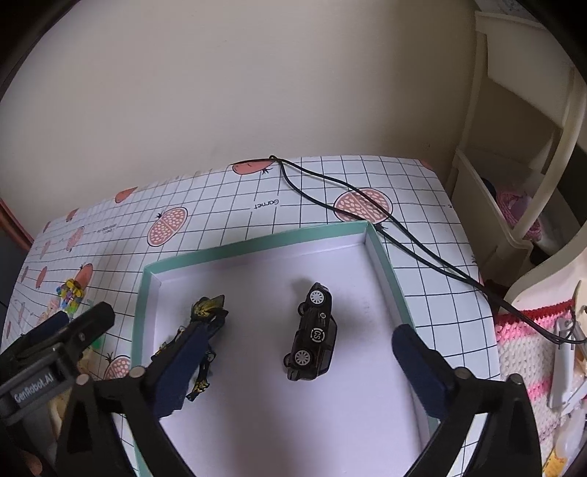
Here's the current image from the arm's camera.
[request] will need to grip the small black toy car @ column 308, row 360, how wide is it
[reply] 27 millimetres
